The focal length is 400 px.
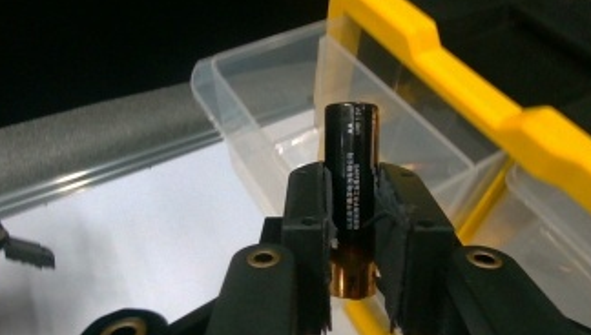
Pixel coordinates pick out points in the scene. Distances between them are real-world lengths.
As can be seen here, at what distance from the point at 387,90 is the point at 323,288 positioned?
0.13 metres

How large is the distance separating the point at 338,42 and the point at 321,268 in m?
0.18

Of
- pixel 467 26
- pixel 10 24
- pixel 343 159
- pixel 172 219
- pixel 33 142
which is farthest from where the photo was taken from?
pixel 33 142

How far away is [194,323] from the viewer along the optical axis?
0.07 m

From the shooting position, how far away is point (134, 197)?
1.643ft

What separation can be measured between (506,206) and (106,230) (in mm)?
433

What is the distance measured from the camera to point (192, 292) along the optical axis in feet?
1.40

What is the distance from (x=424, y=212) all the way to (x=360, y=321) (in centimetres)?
33.7

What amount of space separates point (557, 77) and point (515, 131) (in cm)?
5.1

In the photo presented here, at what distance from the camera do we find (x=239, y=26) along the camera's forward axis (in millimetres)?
1385

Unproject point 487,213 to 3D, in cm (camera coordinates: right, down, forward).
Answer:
(9.8, 2.4, 19.7)

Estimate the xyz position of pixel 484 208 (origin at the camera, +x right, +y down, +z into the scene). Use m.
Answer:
(0.095, 0.021, 0.194)

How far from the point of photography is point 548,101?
6.43 inches

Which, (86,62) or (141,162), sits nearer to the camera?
(86,62)

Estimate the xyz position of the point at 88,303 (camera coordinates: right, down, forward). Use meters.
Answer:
(-0.214, 0.141, 0.415)

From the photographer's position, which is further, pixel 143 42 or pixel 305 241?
pixel 143 42

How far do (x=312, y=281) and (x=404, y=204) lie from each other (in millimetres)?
25

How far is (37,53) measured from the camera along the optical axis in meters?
1.15

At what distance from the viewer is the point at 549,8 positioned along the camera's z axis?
20.2cm

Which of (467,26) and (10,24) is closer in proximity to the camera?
(467,26)

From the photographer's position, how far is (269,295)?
0.06 m

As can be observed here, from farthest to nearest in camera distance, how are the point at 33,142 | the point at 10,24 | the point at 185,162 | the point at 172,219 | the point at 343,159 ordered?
the point at 33,142, the point at 10,24, the point at 185,162, the point at 172,219, the point at 343,159

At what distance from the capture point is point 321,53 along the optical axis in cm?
23.1
